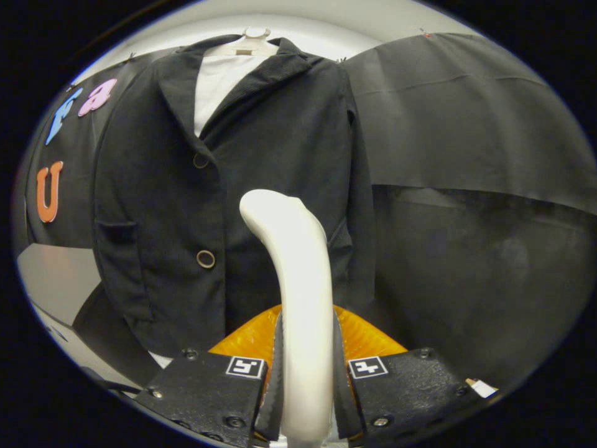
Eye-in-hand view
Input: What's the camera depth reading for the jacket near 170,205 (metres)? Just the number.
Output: 0.195
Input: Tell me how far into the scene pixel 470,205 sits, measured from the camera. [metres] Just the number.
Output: 0.318
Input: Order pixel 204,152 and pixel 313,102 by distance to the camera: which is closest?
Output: pixel 204,152
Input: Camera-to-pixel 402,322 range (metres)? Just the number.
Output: 0.486
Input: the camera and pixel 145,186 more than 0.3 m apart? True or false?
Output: false
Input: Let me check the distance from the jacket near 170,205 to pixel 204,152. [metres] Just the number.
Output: 0.078
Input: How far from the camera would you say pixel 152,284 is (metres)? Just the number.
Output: 0.191
